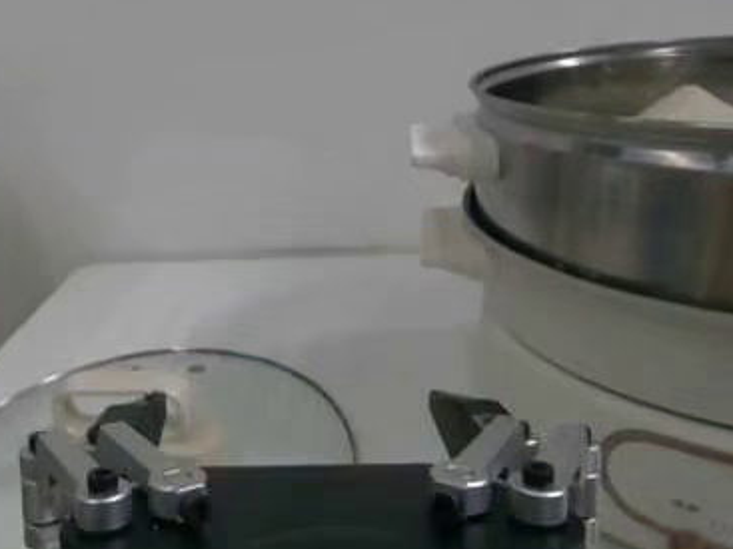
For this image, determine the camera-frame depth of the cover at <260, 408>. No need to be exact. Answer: Roughly 46 cm.
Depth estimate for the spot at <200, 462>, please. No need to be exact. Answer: The camera is 38 cm from the spot at <200, 462>.
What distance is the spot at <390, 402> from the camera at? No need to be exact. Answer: I'd estimate 48 cm.
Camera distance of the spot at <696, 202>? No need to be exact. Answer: 27 cm, roughly.
